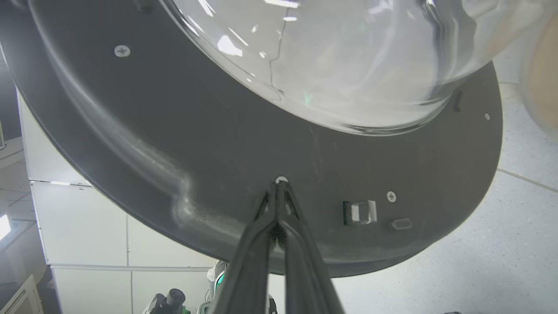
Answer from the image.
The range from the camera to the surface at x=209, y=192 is 11.3 cm.
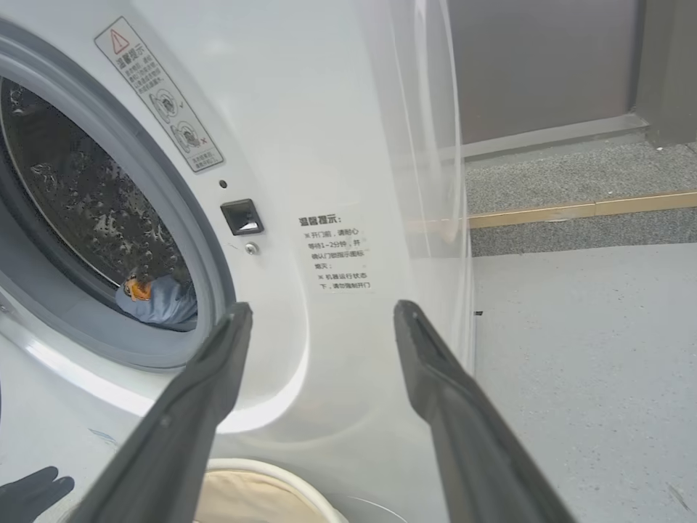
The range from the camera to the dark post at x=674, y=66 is 76.1 cm.
